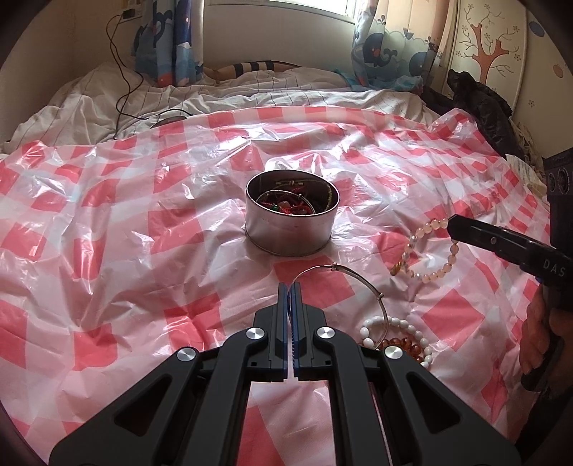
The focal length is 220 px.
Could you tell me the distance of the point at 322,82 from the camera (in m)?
0.778

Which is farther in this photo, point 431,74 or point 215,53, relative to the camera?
point 431,74

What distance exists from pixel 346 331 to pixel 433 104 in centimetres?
116.8

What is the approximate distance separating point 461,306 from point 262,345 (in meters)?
0.216

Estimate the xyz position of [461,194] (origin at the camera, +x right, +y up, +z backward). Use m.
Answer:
(0.352, 0.077, -0.331)

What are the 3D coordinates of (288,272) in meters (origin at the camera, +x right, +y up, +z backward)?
(0.003, -0.035, -0.193)

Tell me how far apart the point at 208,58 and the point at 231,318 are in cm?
100.4

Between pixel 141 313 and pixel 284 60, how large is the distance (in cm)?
111.3

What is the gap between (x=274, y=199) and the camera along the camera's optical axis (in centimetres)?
25.7

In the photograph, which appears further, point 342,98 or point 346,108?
point 342,98

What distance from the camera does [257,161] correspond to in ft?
1.048

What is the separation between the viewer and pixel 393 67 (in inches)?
35.89

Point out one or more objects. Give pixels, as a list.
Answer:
- silver bangle (353, 287)

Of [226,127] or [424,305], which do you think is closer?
[424,305]

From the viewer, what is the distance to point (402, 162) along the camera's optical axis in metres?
0.375

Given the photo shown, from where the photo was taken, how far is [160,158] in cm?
31.1

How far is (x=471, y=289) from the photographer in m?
0.179

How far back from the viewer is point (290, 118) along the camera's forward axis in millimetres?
465
